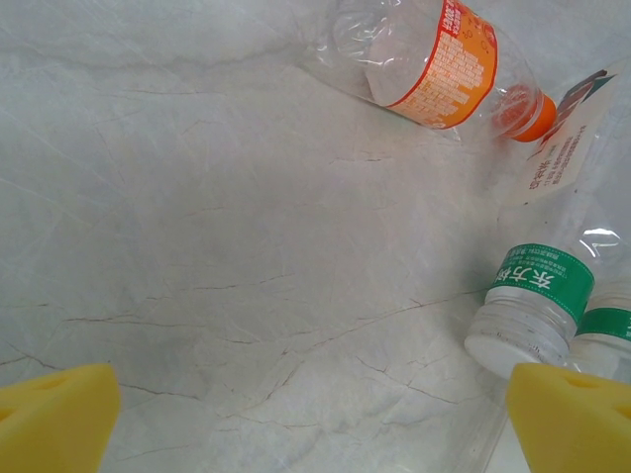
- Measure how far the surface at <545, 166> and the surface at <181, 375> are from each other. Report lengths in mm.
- 206 mm
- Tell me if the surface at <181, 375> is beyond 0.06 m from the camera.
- yes
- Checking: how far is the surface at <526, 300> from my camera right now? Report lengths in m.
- 0.173 m
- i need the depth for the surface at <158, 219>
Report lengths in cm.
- 15.7 cm
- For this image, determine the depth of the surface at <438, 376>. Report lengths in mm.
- 191 mm
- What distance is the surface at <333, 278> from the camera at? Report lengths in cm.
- 18.2 cm
